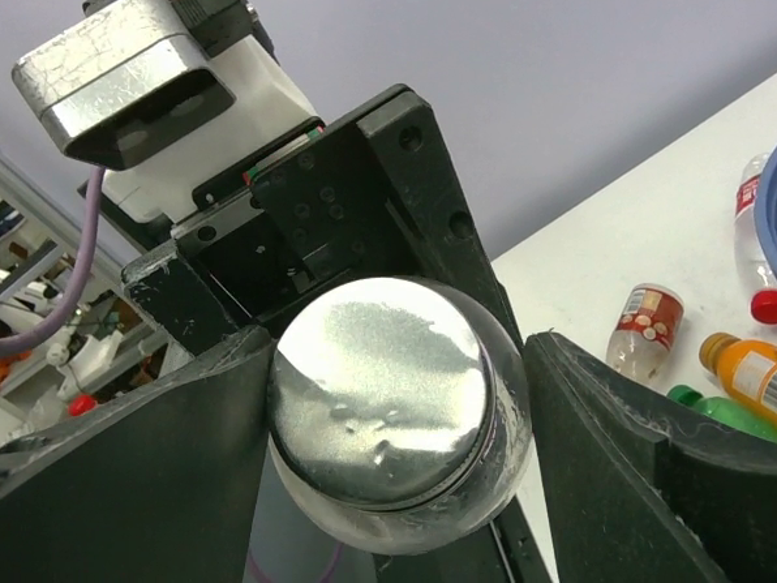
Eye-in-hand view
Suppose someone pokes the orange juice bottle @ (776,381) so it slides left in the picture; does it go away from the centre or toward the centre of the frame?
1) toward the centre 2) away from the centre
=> 1
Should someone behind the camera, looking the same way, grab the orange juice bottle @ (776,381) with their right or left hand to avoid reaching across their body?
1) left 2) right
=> 2
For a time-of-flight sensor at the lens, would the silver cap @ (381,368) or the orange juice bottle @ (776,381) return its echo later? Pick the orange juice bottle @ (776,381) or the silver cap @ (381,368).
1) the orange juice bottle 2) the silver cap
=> 1
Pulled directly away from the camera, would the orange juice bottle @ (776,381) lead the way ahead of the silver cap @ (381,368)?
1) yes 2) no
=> 1
